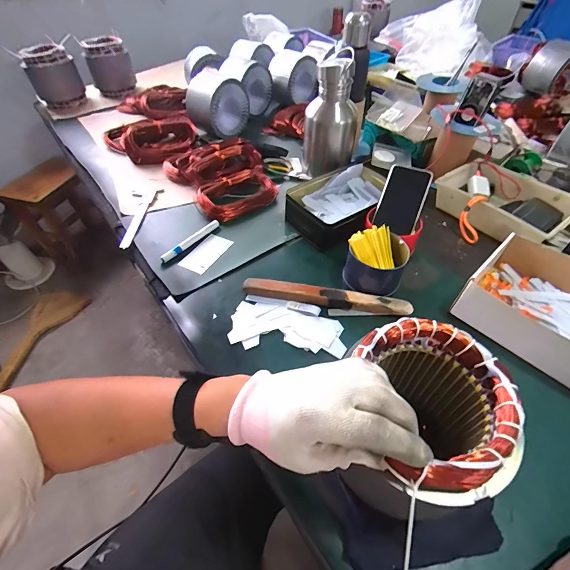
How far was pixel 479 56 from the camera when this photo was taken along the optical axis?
4.245 feet

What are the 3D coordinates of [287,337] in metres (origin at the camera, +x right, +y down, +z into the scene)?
(0.004, 0.083, 0.497)

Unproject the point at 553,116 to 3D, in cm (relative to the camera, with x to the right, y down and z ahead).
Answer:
(83.8, -52.6, 99.0)

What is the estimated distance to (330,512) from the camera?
338mm

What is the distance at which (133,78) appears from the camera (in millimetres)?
1262

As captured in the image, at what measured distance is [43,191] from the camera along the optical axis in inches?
59.45

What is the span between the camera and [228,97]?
0.908 meters

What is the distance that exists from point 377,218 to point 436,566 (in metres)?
0.517

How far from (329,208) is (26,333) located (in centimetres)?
153.0

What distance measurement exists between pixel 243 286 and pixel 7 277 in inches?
69.40

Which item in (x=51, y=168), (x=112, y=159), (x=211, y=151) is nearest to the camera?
(x=211, y=151)

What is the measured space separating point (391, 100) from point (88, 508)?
5.199 ft

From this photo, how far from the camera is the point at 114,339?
1485mm

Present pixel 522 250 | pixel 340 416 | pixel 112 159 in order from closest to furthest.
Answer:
pixel 340 416 → pixel 522 250 → pixel 112 159

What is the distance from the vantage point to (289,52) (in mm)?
1268

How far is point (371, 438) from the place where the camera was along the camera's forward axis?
0.692 ft

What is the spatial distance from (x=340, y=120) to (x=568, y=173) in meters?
0.547

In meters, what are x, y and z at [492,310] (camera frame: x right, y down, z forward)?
(0.312, 0.038, 0.478)

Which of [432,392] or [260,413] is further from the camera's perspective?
[432,392]

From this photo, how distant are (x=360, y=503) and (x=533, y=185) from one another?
0.742 meters

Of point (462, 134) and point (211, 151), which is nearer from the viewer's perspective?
point (462, 134)

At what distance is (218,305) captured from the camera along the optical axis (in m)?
0.541

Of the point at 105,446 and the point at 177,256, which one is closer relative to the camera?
the point at 105,446
